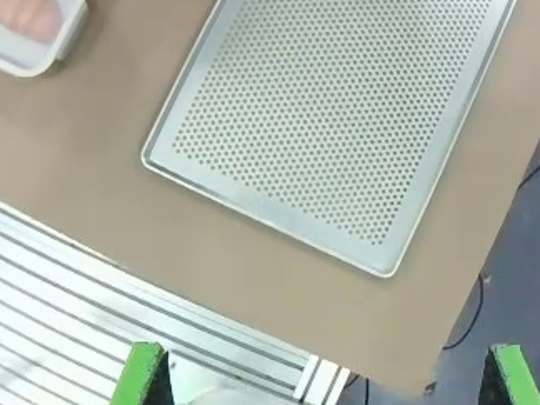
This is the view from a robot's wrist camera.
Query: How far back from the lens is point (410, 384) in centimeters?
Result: 66.7
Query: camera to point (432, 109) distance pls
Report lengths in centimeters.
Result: 65.7
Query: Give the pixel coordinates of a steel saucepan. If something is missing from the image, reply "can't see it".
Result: can't see it
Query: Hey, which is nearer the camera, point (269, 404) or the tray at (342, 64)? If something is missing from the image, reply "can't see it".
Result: tray at (342, 64)
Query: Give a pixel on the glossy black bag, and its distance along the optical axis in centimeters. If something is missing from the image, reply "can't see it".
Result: can't see it
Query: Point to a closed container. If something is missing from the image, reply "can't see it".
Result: (9, 0)
